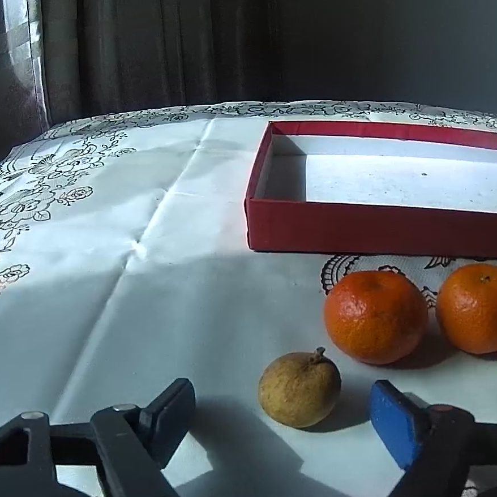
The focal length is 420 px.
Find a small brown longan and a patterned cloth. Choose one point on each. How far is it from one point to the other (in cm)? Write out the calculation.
Small brown longan: at (300, 389), depth ≈ 14.4 cm
Patterned cloth: at (68, 266), depth ≈ 24.6 cm
Difference in the image plane ≈ 15.3 cm
Depth difference = 24.6 - 14.4 = 10.2 cm
Total distance = sqrt(difference in the image plane^2 + depth difference^2) = sqrt(15.3^2 + 10.2^2) = 18.4 cm
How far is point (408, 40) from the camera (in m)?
1.052
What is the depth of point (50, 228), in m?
0.287
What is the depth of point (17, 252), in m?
0.262
